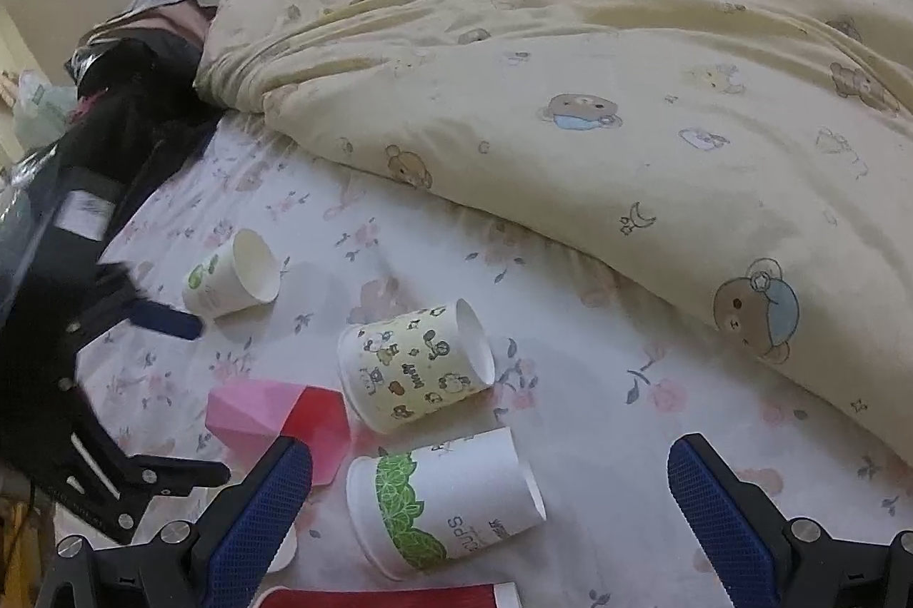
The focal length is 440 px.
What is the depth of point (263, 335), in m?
0.344
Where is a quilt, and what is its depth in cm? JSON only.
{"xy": [722, 126], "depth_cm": 24.2}
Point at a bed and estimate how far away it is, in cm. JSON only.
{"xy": [651, 483], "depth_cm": 20.6}
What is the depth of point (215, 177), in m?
0.534
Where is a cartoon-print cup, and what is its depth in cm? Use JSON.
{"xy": [415, 365], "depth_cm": 22.4}
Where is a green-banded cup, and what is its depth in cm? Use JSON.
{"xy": [447, 501], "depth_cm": 18.1}
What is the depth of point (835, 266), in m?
0.171
